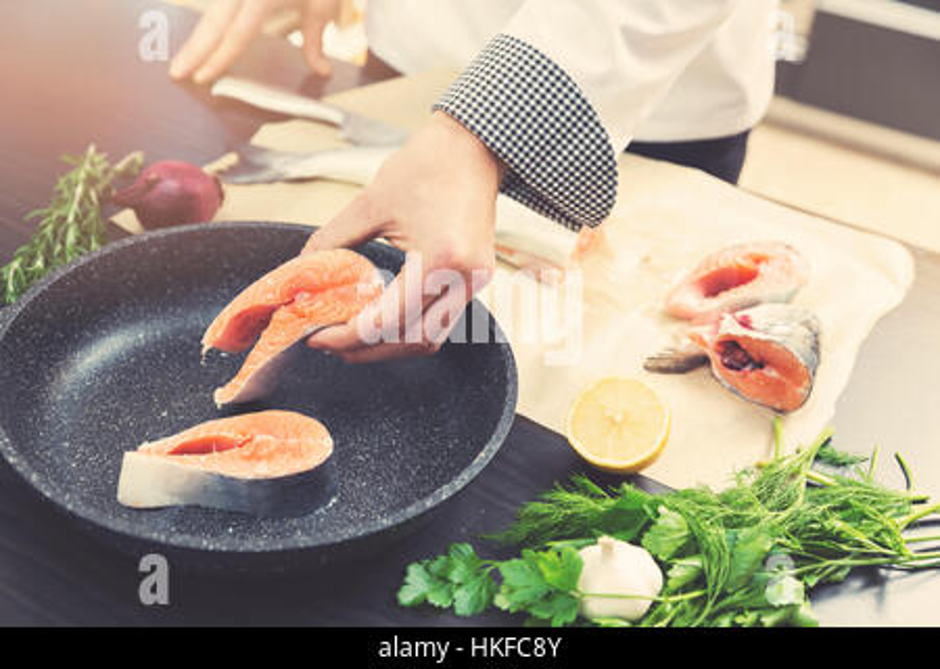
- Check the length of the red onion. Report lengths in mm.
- ~78mm
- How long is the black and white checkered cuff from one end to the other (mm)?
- ~130mm
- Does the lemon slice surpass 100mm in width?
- No
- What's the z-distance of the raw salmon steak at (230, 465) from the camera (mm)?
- ~853mm
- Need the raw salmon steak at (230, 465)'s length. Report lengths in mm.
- ~115mm
